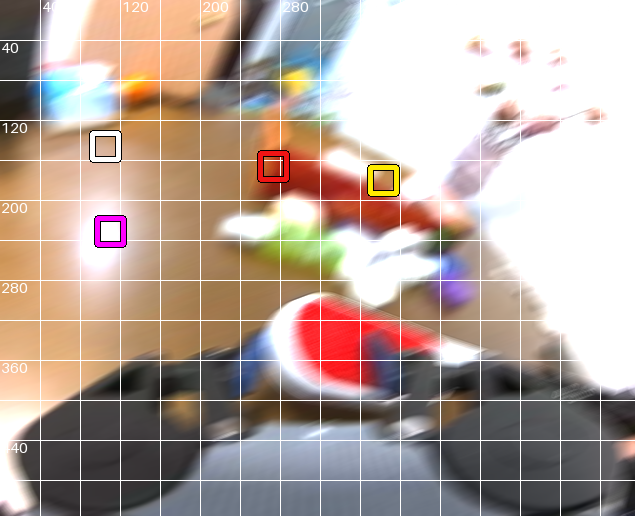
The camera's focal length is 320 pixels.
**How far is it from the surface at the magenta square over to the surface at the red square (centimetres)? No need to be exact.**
19

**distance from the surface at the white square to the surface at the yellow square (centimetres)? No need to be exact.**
51

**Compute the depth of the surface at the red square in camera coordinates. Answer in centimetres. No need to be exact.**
34

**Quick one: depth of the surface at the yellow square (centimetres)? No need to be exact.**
62

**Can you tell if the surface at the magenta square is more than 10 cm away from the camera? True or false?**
True.

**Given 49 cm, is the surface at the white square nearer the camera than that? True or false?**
True.

